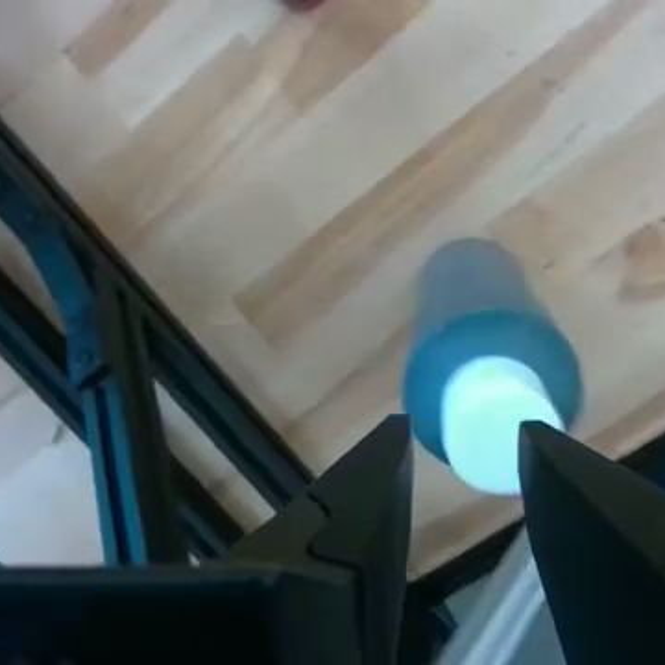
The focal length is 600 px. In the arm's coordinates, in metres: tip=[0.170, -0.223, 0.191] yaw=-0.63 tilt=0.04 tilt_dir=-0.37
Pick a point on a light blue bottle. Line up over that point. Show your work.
Light blue bottle: at (466, 303)
Spot straight below the gripper: (444, 349)
Offset right in the image ≈ 0.007 m
Offset up in the image ≈ 0.007 m
Image right, in the arm's axes = (cos(yaw), sin(yaw)) = (cos(-0.63), sin(-0.63)) = (0.808, -0.589)
Image up, in the arm's axes = (-sin(yaw), cos(yaw)) = (0.589, 0.808)
Move = offset right · image right + offset up · image up = 0.007 · (0.808, -0.589) + 0.007 · (0.589, 0.808) = (0.010, 0.002) m
Goal = tip + move = (0.170, -0.223) + (0.010, 0.002) = (0.180, -0.221) m
Distance to move = √(0.010² + 0.002²) = 0.010 m
Lined up to begin with (within 0.02 m)? 0.010 < 0.02, so yes
